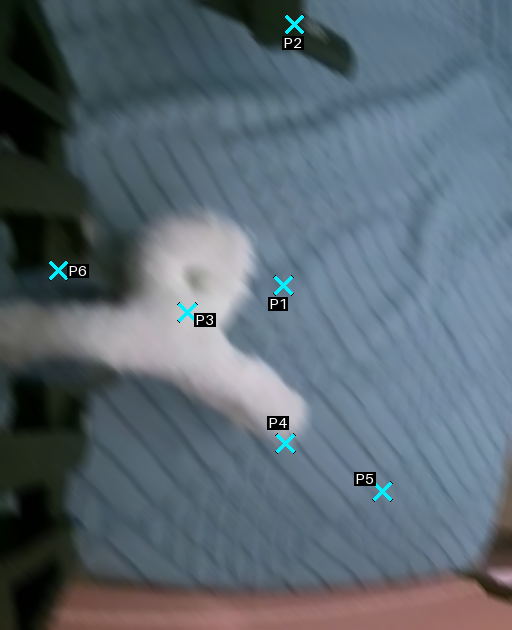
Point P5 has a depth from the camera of 10.1 inches.
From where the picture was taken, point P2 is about 5.8 inches away.
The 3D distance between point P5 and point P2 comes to 8.5 inches.
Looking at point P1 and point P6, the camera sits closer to point P6.
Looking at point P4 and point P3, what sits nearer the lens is point P3.
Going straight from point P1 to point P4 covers 2.7 inches.
